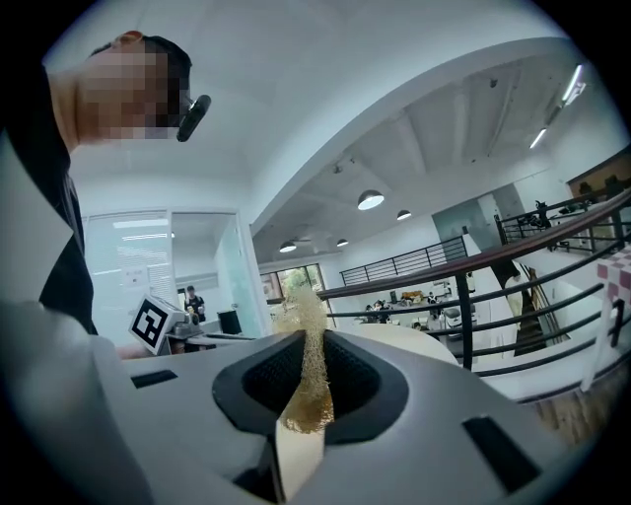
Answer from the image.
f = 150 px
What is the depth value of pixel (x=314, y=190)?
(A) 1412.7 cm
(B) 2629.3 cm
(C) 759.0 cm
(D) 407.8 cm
(D)
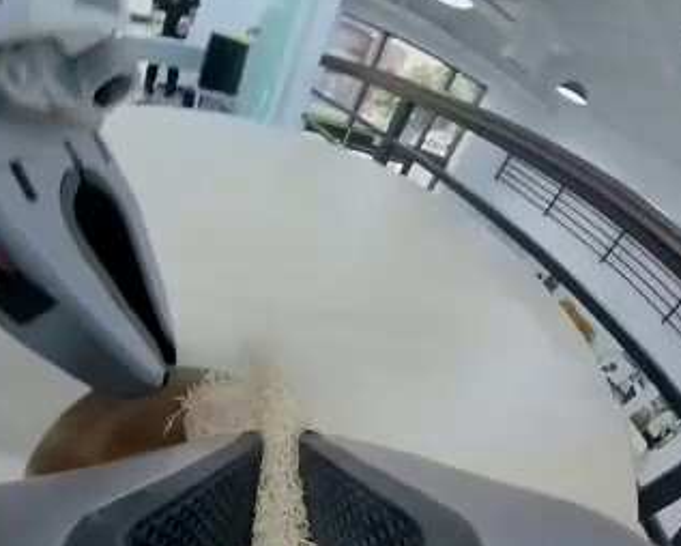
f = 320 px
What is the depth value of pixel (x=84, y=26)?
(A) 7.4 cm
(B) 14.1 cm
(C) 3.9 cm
(A)
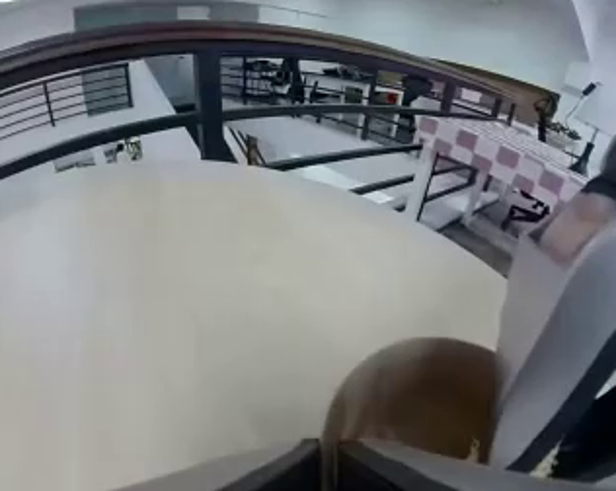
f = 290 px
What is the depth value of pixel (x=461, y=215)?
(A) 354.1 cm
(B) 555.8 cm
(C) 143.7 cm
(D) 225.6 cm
(D)
